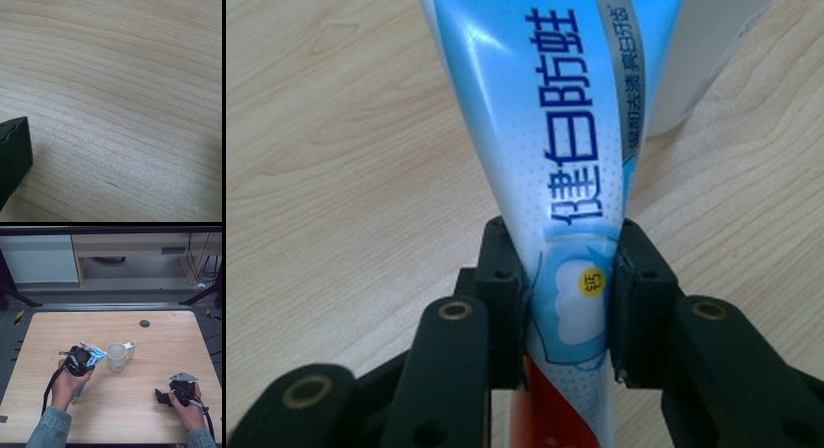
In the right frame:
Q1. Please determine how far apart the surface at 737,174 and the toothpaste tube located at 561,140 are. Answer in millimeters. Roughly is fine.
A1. about 148 millimetres

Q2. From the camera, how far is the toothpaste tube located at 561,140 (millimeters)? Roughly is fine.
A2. about 80 millimetres

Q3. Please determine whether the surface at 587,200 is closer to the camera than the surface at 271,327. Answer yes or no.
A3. yes

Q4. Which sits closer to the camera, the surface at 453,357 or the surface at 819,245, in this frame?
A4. the surface at 453,357

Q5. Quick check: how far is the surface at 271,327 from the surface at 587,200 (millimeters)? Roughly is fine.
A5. about 180 millimetres

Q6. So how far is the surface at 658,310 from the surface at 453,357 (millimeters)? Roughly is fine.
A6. about 41 millimetres

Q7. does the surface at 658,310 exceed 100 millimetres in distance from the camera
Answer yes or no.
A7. no

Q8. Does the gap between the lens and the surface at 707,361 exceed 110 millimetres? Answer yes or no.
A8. no

